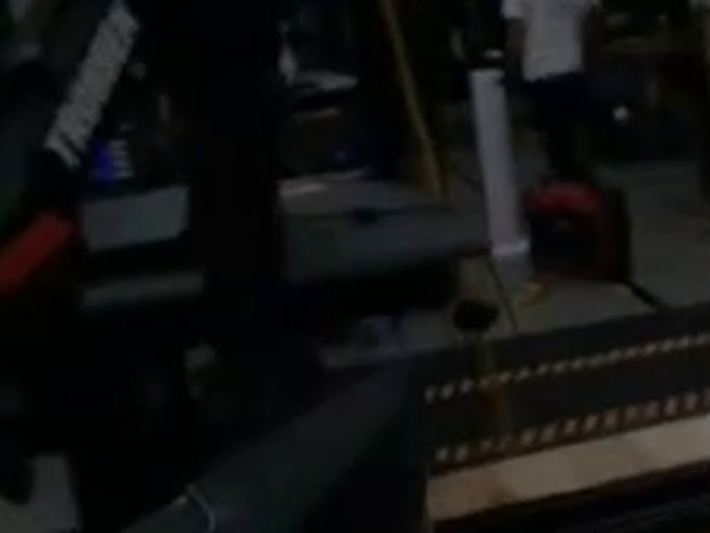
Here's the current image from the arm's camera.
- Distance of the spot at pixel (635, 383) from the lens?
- It's roughly 3.11 m from the lens.
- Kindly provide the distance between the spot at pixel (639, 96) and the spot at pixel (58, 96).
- 5.21 m
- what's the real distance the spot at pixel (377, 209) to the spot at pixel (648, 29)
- I'd say 4.49 m.
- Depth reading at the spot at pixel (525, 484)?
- Its depth is about 0.77 m.
